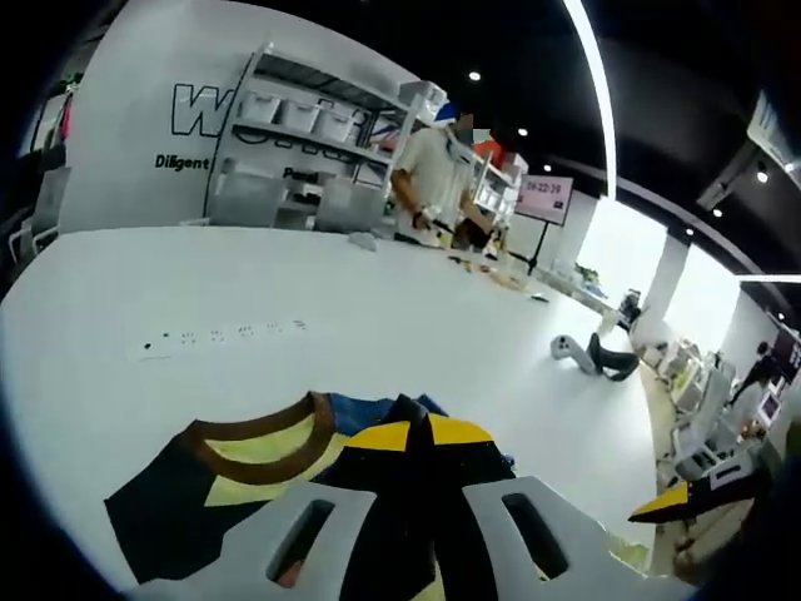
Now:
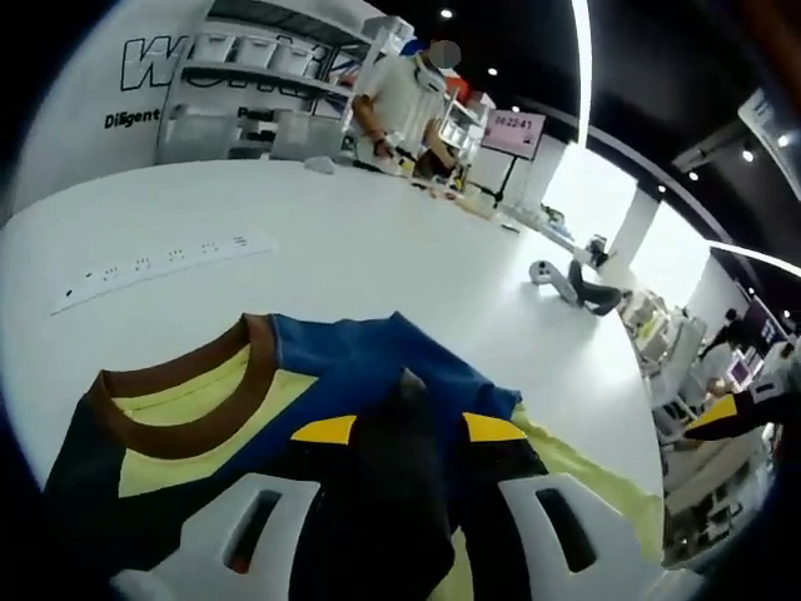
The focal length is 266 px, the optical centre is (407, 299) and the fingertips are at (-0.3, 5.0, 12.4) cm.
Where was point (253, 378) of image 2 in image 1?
[316, 438]
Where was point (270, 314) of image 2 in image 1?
[329, 393]
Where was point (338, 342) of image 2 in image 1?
[379, 415]
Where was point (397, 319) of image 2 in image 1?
[424, 400]
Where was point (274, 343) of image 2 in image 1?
[332, 414]
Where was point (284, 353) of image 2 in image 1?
[339, 421]
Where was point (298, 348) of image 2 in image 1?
[349, 418]
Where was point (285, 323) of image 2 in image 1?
[340, 400]
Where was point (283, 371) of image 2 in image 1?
[338, 434]
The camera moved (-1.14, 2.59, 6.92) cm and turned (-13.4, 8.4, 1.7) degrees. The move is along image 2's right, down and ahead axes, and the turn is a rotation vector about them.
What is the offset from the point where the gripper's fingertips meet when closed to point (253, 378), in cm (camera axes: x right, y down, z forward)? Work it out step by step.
Same point in image 1: (316, 438)
Lens distortion: too large to triangulate
Depth ~ 13.7 cm
Right of the camera ~ -9.3 cm
Down from the camera ~ 4.8 cm
Offset = (right, down, depth) - fingertips = (-9.3, 4.8, 13.7) - (-0.3, 5.0, 12.4) = (-9.0, -0.2, 1.3) cm
Between the fingers? no
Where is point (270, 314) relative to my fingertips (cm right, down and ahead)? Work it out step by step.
Same point in image 1: (329, 393)
Lens distortion: too large to triangulate
Depth ~ 17.8 cm
Right of the camera ~ -10.1 cm
Down from the camera ~ 1.1 cm
Offset = (right, down, depth) - fingertips = (-10.1, 1.1, 17.8) - (-0.3, 5.0, 12.4) = (-9.8, -3.9, 5.4) cm
Between the fingers? no
